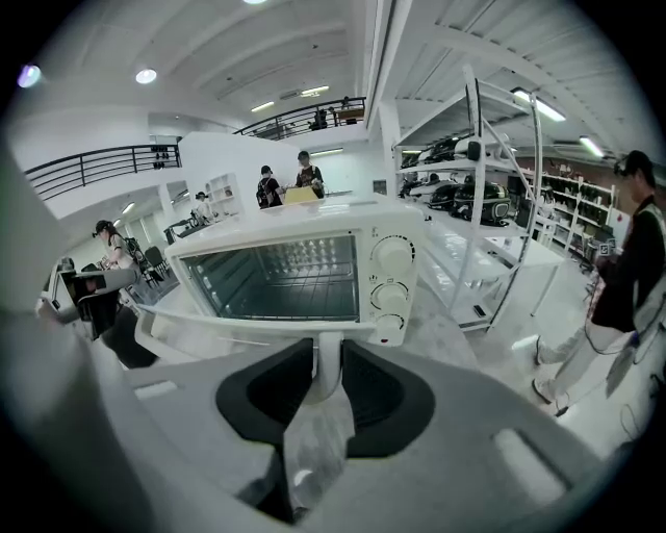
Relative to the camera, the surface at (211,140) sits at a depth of 279.6 cm.
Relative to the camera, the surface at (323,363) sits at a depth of 9.6 cm.
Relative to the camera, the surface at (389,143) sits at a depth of 200.4 cm.
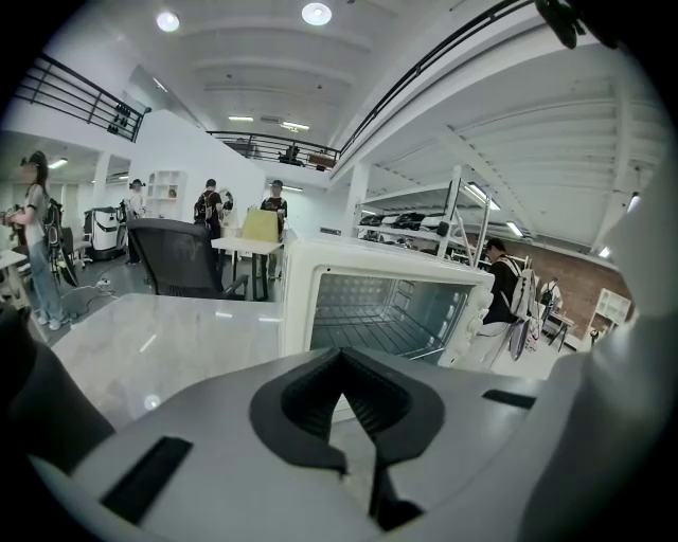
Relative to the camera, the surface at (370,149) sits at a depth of 206.4 cm.
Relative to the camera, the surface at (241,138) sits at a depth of 352.9 cm.
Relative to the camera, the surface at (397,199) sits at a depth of 179.2 cm.
